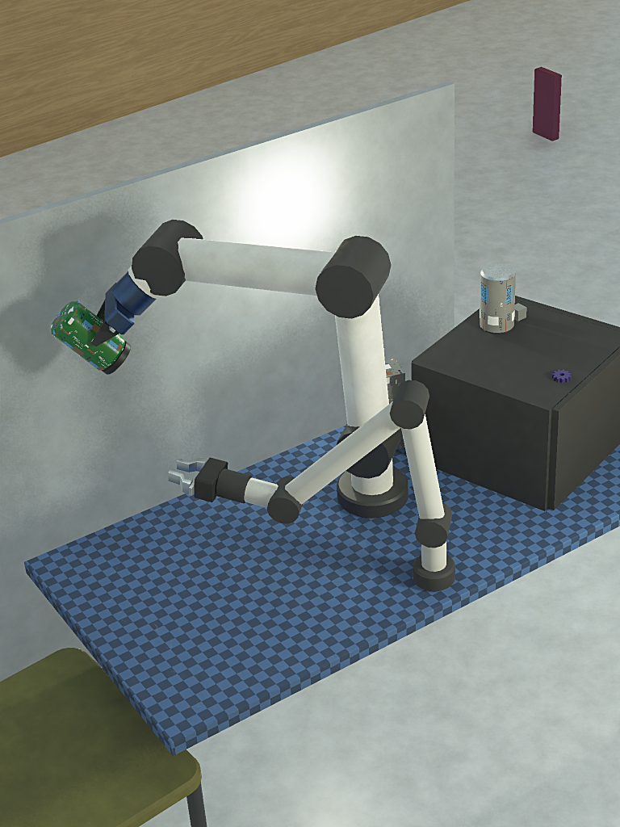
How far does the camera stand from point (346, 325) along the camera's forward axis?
246.7 centimetres

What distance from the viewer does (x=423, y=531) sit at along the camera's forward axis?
7.906 ft

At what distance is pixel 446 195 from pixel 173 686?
143.8 cm

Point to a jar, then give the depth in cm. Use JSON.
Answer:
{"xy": [81, 336], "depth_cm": 266.4}

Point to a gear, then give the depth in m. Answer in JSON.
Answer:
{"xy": [561, 376], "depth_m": 2.596}

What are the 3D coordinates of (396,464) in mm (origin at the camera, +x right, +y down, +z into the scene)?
(170, 100, 2793)

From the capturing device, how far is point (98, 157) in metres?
5.778

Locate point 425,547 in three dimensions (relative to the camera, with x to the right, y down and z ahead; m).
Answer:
(0.197, 0.229, 2.444)

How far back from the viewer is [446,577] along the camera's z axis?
2.461m

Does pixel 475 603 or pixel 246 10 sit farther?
pixel 246 10

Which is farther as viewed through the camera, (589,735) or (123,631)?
(589,735)

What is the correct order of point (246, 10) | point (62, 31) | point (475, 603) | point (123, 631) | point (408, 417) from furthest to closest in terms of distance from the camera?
point (246, 10) > point (62, 31) > point (475, 603) > point (123, 631) > point (408, 417)

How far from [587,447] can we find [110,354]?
913mm

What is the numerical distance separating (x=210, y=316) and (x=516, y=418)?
0.770m

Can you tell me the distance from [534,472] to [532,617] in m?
0.841

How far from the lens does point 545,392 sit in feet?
8.433

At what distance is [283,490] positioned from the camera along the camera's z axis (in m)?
2.415

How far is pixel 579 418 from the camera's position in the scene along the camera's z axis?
8.538ft

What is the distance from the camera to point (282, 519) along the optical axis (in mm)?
2425
